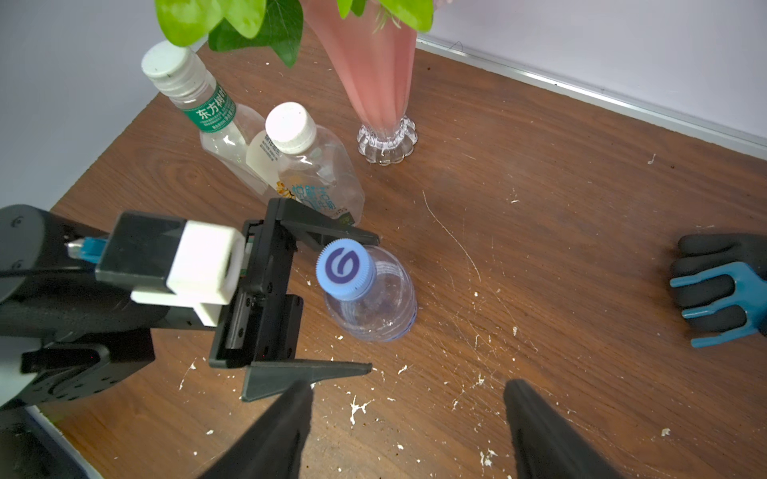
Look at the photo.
Query: If the pink vase and the blue cap at (x=344, y=263) were towed in a line straight toward the camera, would the pink vase be in front?
Result: No
Query: Taking image rows numbered from the top, is the row of the dark glove minus the row of the pink vase positive or negative?
Result: Positive
Query: If the dark glove and the pink vase traded places, would the dark glove then be on the left or right of the pink vase in the photo?
Result: Left
Query: If the camera image were mistakenly flipped horizontally, would the dark glove appear to the right or left of the gripper?
Result: Left
Query: If the robot collected items in top-down order as shown in the photo, which of the blue cap at (x=344, y=263) or the pink vase would be collected earlier?
Result: The pink vase
